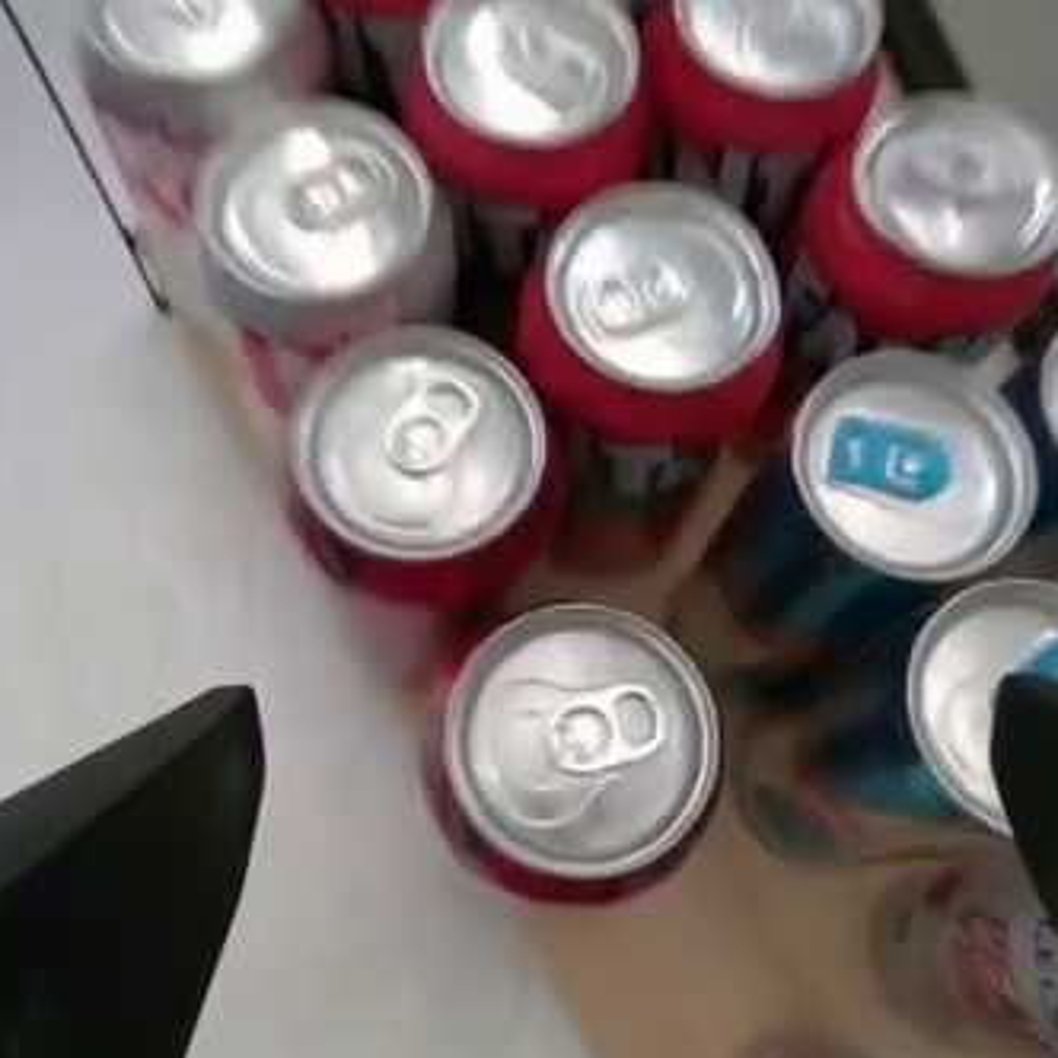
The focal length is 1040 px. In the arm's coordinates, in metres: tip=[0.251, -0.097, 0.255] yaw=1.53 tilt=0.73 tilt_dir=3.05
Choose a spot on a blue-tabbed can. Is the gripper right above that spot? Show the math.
Blue-tabbed can: at (865, 775)
Spot straight below the gripper: (556, 860)
Offset right in the image ≈ 0.071 m
Offset up in the image ≈ 0.021 m
Image right, in the arm's axes = (cos(yaw), sin(yaw)) = (cos(1.53), sin(1.53)) = (0.041, 0.999)
Image up, in the arm's axes = (-sin(yaw), cos(yaw)) = (-0.999, 0.041)
Move = offset right * image right + offset up * image up = 0.071 * (0.041, 0.999) + 0.021 * (-0.999, 0.041) = (-0.018, 0.072) m
Target = tip + move = (0.251, -0.097) + (-0.018, 0.072) = (0.233, -0.025) m
Distance to move = sqrt((-0.018)^2 + 0.072^2) = 0.074 m
Lined up (within 0.02 m)? 0.074 >= 0.02, so no
